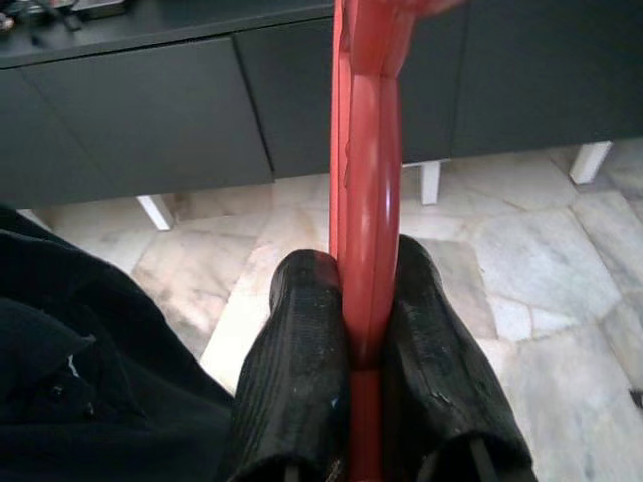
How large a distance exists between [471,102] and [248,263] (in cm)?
64.0

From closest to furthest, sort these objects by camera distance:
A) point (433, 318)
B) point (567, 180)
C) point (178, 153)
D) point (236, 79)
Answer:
point (433, 318)
point (236, 79)
point (178, 153)
point (567, 180)

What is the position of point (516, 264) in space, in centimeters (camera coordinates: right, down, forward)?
(44.0, 5.5, 94.8)

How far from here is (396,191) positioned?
0.065 m

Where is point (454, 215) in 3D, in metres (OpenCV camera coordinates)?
(0.332, -0.066, 1.065)

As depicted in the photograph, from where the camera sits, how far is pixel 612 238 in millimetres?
955

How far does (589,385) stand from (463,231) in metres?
0.420

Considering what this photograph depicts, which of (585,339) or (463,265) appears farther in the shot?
(463,265)

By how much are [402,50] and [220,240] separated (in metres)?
1.106

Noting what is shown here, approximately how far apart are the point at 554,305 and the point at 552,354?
0.115 m

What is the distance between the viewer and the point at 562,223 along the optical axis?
3.278ft

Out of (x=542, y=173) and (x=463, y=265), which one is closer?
(x=463, y=265)

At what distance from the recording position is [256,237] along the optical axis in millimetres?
1110

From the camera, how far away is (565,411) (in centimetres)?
74.6

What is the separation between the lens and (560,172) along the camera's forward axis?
1102 millimetres

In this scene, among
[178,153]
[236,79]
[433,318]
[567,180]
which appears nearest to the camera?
[433,318]

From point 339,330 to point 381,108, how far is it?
1.38 inches

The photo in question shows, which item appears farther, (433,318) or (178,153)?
(178,153)

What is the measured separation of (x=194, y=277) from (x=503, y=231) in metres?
0.788

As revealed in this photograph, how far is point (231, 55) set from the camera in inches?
27.09

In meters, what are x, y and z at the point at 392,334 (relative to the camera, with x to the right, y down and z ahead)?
(0.010, 0.015, 0.065)

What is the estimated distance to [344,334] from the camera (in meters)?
0.066

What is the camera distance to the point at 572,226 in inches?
39.02
